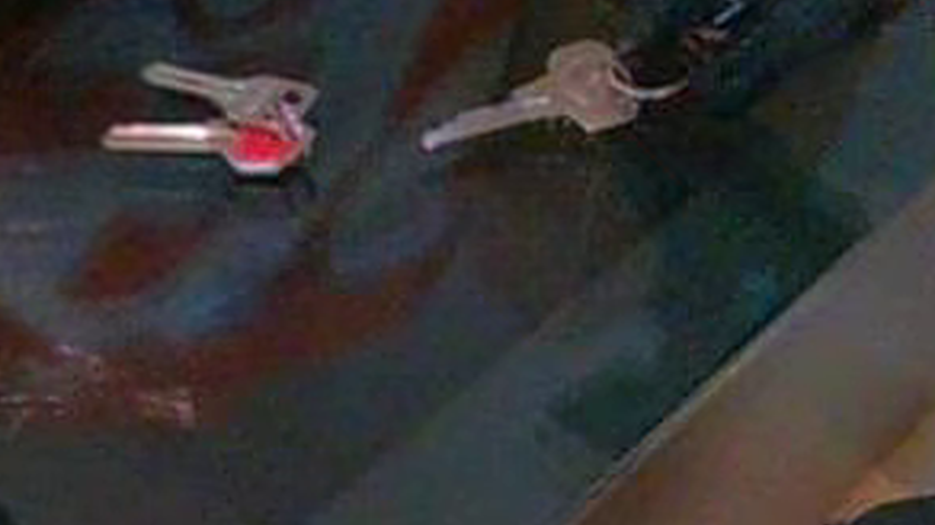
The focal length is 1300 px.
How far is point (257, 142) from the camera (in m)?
0.304
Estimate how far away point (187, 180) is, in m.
0.303
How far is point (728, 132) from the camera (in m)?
0.297
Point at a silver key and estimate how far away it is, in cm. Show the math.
Location: (254, 97)
Opposite edges: (159, 88), (312, 106)
Size in the image = √((312 - 159)² + (106 - 88)²) = 154 px
True size ≈ 3.8 cm
Depth = focal length × true size / size in the image = 1300 × 3.8 / 154 = 32.1 cm
